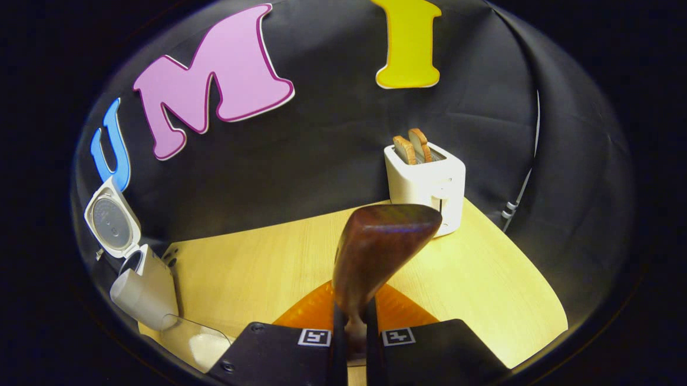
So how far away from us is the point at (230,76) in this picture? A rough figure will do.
~22 cm

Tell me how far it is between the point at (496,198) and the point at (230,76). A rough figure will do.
~73 cm

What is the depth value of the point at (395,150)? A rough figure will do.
~40 cm

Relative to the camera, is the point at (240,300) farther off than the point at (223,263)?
no

